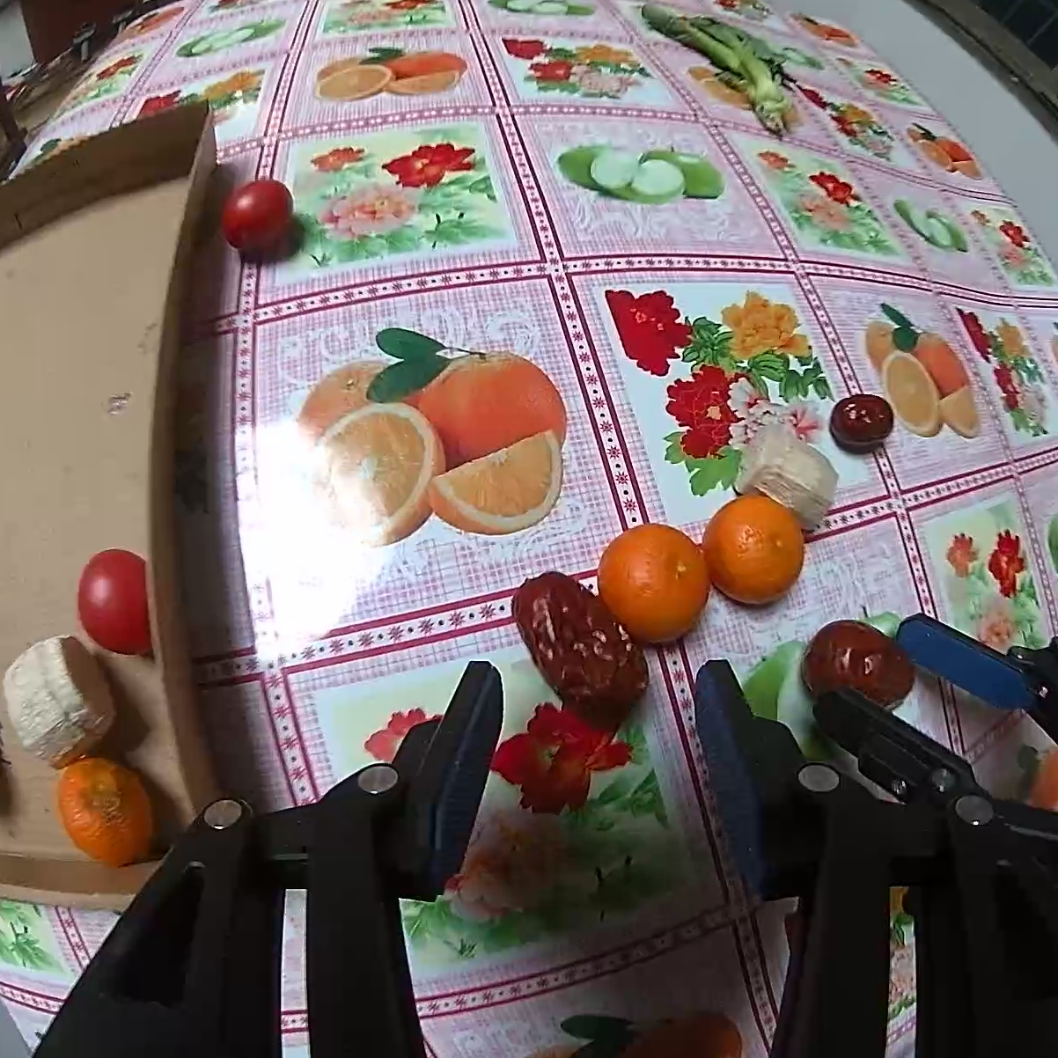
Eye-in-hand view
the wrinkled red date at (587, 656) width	2.5cm.
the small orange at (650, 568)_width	3.1cm.
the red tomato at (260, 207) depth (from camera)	14.7cm.
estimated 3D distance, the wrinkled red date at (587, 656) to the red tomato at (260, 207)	20.0cm.
